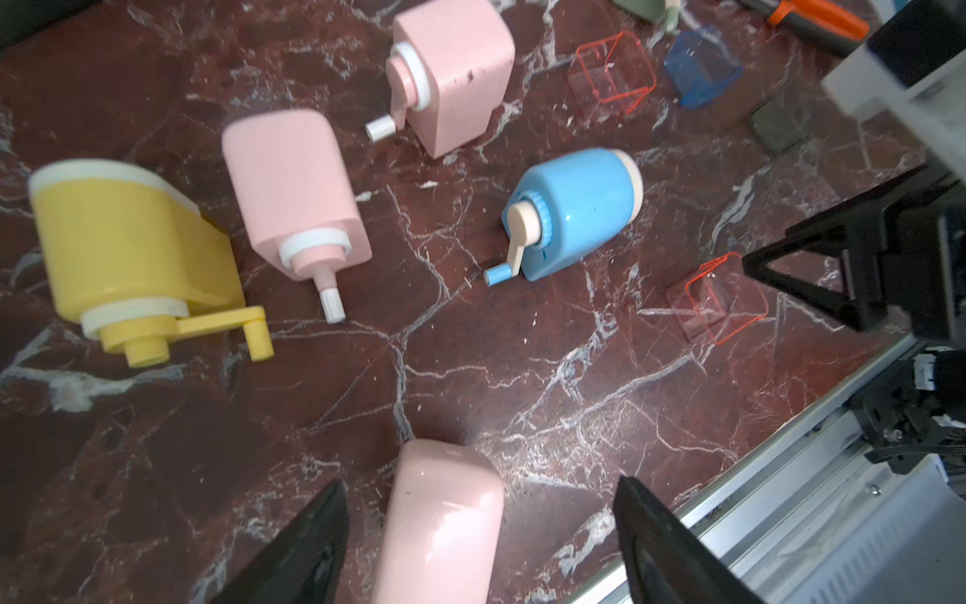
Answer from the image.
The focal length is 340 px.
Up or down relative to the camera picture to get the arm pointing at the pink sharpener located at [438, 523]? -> Down
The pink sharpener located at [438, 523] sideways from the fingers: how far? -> Left: 2.0 cm
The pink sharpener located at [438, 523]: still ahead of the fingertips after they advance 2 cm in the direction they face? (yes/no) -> Yes
